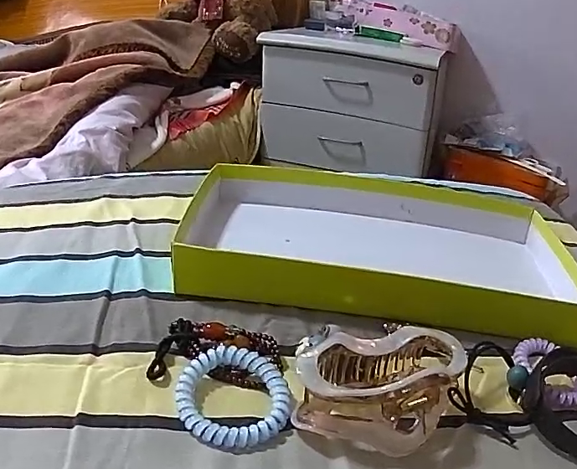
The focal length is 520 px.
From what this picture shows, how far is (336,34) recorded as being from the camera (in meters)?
1.22

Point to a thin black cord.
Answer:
(484, 389)

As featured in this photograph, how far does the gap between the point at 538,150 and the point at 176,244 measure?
4.662 feet

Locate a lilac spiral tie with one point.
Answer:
(559, 378)

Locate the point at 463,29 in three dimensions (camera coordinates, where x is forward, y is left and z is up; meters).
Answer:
(1.373, -0.519, 0.618)

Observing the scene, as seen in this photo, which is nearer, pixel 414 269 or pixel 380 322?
pixel 380 322

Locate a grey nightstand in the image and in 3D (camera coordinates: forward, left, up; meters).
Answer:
(351, 105), at (1.123, -0.143, 0.289)

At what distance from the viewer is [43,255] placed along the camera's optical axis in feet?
1.11

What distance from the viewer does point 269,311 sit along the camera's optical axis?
0.980ft

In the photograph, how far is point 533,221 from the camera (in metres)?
0.41

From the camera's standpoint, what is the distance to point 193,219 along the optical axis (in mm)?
351

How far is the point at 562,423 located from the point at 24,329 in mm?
298

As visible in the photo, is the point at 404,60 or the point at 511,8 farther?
the point at 511,8

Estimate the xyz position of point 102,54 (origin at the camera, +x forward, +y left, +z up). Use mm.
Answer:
(1154, 426, 462)

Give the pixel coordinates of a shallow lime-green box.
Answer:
(381, 293)

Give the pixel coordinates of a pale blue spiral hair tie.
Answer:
[234,399]

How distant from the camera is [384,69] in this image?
41.83 inches

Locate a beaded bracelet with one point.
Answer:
(213, 342)

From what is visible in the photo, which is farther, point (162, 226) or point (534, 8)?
point (534, 8)

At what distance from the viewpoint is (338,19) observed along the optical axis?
1.24 meters

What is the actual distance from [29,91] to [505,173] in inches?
46.34

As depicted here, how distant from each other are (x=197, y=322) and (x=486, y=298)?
0.17 m

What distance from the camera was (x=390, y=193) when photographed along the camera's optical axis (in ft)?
1.39
